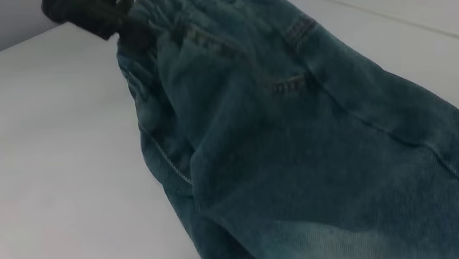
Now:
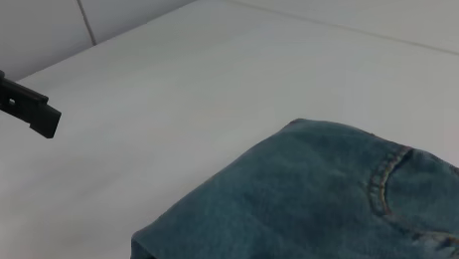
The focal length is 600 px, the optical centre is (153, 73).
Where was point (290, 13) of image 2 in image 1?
out of view
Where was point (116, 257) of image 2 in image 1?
out of view
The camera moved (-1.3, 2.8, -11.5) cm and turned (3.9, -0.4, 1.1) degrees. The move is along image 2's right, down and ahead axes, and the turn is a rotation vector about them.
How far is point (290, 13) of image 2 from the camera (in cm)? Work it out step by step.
Same point in image 1: out of view, so can't triangulate
Depth ~ 79.4 cm
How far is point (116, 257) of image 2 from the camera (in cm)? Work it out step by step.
Same point in image 1: out of view, so can't triangulate
Depth ~ 44.8 cm
